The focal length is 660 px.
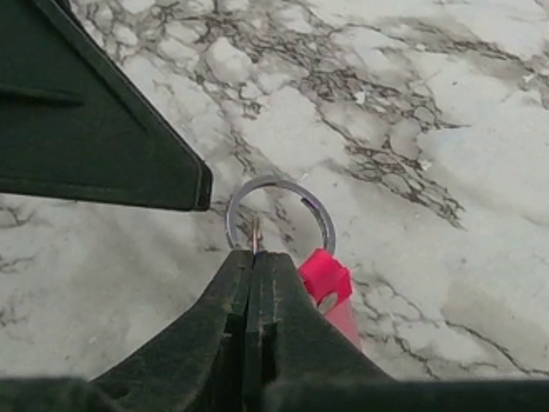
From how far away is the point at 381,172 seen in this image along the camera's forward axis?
1.038 feet

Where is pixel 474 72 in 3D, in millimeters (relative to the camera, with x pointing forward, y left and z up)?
(340, -105, 70)

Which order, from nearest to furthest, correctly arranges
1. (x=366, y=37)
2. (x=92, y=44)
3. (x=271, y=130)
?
(x=92, y=44) < (x=271, y=130) < (x=366, y=37)

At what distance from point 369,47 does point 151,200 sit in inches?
9.30

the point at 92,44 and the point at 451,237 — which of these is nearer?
the point at 92,44

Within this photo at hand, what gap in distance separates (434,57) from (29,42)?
0.245 meters

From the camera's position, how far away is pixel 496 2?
36.4 cm

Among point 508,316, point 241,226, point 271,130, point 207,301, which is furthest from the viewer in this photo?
point 271,130

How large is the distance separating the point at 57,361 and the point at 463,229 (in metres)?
0.189

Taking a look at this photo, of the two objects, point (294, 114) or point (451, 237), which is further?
point (294, 114)

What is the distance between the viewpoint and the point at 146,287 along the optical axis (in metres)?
0.307

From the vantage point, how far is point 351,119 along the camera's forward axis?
33.7 centimetres

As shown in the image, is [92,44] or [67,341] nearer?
[92,44]

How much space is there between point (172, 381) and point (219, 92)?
0.298 meters

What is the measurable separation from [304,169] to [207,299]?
0.218 m

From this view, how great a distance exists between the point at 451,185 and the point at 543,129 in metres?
0.055

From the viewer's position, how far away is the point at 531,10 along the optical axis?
1.168 feet

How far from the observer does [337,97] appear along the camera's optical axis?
1.140ft

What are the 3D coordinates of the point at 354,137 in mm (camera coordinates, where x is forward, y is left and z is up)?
(331, -40, 35)

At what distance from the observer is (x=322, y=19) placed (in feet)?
1.253

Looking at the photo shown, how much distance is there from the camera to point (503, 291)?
27.4 cm

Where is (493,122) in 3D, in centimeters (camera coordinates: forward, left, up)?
(32.0, -10.8, 4.1)

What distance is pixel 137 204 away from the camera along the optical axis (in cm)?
15.9
